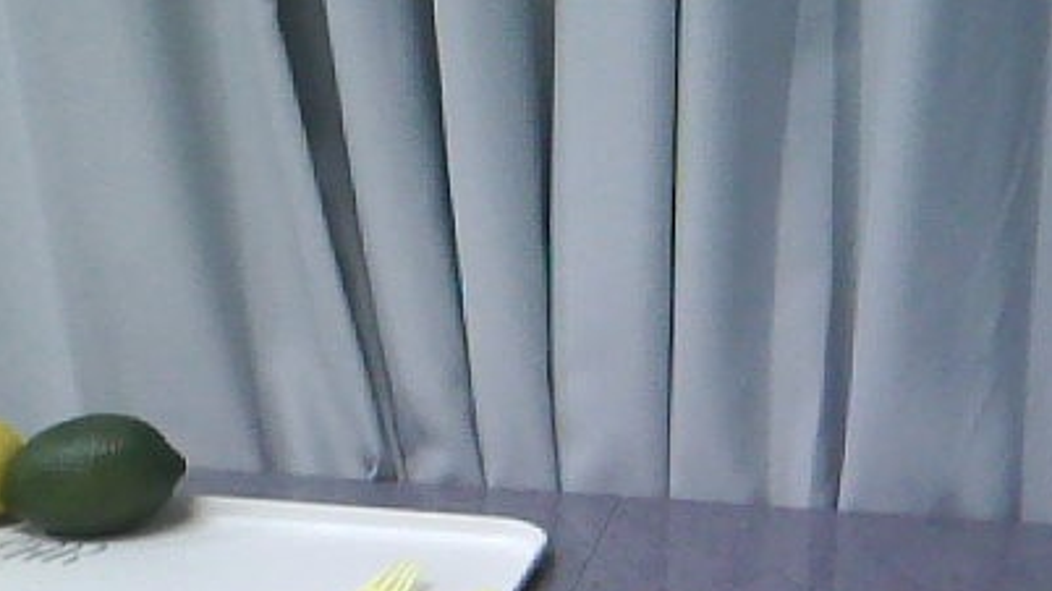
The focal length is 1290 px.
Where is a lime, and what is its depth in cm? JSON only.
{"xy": [95, 472], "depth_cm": 67.8}
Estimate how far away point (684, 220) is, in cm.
76.0
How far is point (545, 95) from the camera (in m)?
0.775
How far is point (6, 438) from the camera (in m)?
0.712
